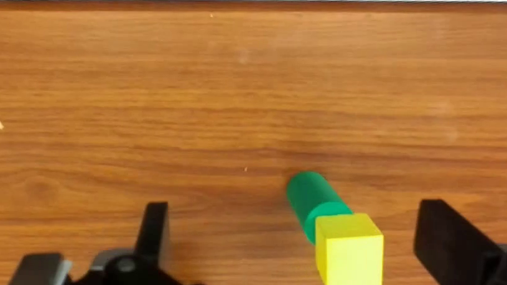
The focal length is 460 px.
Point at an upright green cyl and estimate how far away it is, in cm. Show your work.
Pixel: (316, 199)
Opposite edges: (296, 215), (332, 187)
Size in the image = sqrt((332 - 296)^2 + (215 - 187)^2) = 46 px
True size: about 2.9 cm
Depth = focal length * true size / size in the image = 460 * 2.9 / 46 = 29.0 cm
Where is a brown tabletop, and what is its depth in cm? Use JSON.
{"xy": [168, 97], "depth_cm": 30.4}
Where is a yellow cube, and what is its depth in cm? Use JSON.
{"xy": [352, 257], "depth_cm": 23.8}
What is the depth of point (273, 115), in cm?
30.8
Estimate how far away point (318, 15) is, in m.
0.291
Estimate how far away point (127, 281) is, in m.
0.107
